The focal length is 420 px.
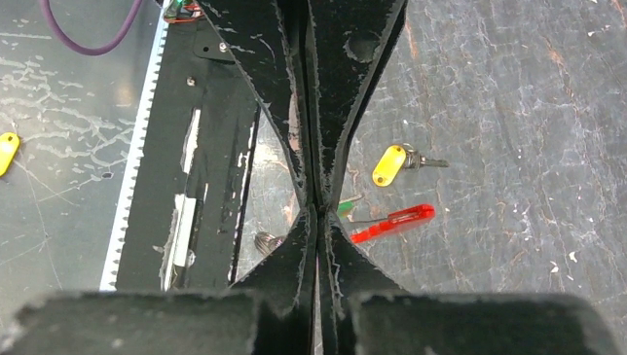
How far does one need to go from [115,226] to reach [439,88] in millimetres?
380

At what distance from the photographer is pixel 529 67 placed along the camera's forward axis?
0.479 metres

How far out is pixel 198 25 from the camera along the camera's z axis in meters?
0.472

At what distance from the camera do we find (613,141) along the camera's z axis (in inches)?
18.25

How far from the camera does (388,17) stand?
0.083 m

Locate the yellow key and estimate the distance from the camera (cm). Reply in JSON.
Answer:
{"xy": [388, 164], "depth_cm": 45.0}

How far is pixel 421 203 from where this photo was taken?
44.7 centimetres

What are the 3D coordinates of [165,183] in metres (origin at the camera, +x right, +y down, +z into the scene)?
(-0.155, 0.006, 0.445)

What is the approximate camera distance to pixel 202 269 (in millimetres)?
431

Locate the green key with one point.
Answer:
(348, 206)

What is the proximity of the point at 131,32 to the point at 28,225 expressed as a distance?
23.4cm

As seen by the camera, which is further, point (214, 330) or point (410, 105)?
point (410, 105)

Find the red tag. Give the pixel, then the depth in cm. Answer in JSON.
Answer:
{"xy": [394, 224], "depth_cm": 44.2}

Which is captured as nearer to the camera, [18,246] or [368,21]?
[368,21]

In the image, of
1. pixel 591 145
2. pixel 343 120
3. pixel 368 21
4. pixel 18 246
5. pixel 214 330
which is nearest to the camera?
pixel 214 330

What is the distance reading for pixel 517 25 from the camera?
489mm

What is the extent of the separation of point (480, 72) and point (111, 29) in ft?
1.394

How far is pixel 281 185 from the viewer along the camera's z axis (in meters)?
0.449

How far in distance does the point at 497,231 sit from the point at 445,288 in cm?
8.3

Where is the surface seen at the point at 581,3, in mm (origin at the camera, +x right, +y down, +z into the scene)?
(327, -212, 497)
